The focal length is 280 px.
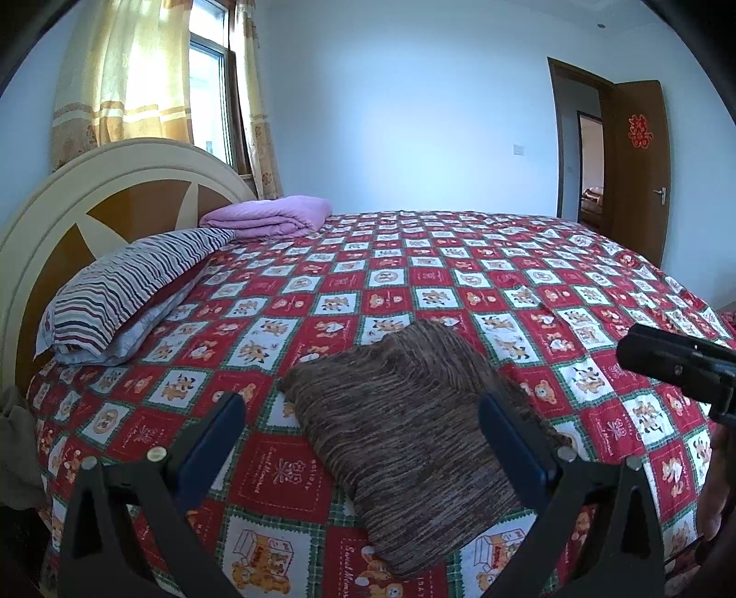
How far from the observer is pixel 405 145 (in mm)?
1913

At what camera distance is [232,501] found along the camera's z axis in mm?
193

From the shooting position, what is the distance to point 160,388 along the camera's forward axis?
32.2cm

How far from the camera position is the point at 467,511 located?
0.534 feet

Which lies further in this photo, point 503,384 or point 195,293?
point 195,293

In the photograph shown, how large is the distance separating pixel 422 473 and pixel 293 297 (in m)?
0.45

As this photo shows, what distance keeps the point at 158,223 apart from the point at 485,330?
112.7 centimetres

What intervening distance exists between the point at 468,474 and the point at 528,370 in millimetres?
197

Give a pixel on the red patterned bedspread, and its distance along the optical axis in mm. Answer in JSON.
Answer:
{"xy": [460, 258], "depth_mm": 720}

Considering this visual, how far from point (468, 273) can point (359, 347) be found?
40.4 cm

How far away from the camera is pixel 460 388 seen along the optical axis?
27.4cm

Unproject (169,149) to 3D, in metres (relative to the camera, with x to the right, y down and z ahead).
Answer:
(-0.777, -0.673, 0.813)

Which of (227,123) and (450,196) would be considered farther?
(450,196)

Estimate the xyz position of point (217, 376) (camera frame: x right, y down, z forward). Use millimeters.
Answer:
(-197, 88, 351)

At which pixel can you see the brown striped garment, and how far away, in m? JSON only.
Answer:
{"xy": [414, 442], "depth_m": 0.225}

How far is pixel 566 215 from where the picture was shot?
3.26 meters

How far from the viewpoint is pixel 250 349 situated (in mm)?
404

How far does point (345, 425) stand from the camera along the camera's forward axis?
0.784 feet

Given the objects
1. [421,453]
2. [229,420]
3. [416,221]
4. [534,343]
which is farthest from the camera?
[416,221]
